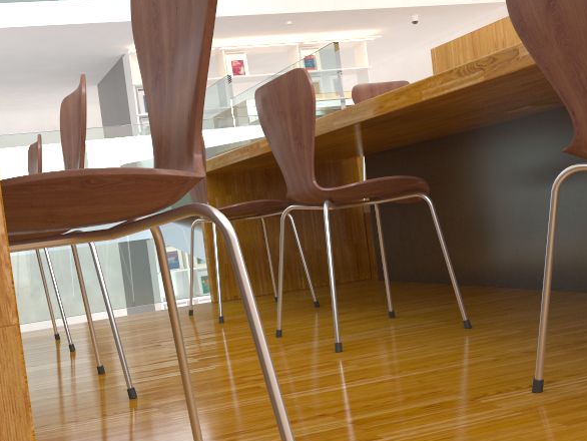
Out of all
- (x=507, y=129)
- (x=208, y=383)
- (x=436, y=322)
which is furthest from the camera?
(x=507, y=129)

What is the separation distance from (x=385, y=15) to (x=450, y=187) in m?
6.81

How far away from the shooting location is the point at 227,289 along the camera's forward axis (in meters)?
3.85

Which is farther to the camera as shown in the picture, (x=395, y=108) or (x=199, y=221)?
(x=199, y=221)

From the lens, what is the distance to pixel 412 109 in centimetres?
220

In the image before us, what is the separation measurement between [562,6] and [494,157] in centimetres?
175

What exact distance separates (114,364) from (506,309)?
111 centimetres

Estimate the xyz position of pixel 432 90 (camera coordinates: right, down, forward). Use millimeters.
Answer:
(305, -285, 2000)

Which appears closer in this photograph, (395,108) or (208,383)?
(208,383)

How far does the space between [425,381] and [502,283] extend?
1500 mm

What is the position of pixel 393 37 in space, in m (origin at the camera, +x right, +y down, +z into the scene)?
(1.22, -2.25, 11.19)

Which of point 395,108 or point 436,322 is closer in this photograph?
point 395,108

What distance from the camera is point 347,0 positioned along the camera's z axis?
9.27m

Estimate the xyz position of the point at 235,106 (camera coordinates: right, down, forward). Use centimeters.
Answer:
(-36, -71, 562)

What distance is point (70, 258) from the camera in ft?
11.9

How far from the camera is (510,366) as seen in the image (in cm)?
173

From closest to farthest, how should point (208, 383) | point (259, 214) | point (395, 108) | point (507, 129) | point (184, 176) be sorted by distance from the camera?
point (184, 176) → point (208, 383) → point (395, 108) → point (507, 129) → point (259, 214)

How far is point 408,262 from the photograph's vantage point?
3.70 meters

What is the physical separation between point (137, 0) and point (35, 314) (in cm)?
265

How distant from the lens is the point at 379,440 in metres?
1.29

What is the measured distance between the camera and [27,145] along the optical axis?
3.56 meters

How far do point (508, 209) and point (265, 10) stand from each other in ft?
20.8

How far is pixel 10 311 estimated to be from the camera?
38cm
